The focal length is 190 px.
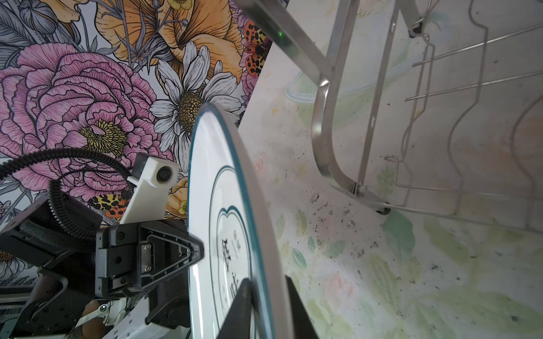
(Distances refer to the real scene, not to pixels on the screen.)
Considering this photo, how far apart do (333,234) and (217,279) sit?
0.563 feet

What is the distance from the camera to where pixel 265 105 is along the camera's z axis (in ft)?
1.64

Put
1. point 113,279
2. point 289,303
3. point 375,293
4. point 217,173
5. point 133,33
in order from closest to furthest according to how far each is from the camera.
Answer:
point 289,303, point 217,173, point 113,279, point 375,293, point 133,33

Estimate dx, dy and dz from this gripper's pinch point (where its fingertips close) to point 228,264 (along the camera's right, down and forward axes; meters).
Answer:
(-0.033, 0.018, 0.066)

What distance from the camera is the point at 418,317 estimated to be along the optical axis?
0.19 m

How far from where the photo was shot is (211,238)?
0.19 metres

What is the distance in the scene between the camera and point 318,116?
0.15 meters

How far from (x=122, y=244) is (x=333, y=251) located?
0.26 m

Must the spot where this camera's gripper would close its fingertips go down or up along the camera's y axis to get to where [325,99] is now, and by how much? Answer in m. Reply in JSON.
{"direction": "up", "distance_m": 0.106}

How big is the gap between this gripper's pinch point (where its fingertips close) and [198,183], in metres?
0.13

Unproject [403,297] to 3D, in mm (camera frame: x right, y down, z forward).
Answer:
(145, 119, 201)

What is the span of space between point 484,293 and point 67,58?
0.72 metres

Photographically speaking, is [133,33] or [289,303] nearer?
[289,303]

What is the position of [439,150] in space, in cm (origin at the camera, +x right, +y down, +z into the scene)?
(18.8, -2.7, 20.6)

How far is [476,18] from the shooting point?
0.21 m

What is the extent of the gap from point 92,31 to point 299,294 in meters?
0.59

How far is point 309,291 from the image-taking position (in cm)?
28.3

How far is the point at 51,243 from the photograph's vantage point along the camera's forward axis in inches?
8.12

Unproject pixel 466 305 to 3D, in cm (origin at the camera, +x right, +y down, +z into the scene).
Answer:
(17.7, 10.6, 16.8)

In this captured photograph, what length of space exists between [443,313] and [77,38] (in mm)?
709

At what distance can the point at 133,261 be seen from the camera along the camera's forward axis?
0.20m

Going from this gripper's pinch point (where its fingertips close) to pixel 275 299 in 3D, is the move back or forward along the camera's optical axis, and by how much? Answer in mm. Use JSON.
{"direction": "back", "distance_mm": 26}

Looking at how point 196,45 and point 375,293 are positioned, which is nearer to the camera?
point 375,293

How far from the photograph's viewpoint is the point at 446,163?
0.652 feet

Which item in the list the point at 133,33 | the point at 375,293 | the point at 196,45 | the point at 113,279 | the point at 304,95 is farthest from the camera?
the point at 196,45

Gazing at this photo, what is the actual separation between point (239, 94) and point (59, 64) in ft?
1.29

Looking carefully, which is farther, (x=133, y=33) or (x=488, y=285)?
(x=133, y=33)
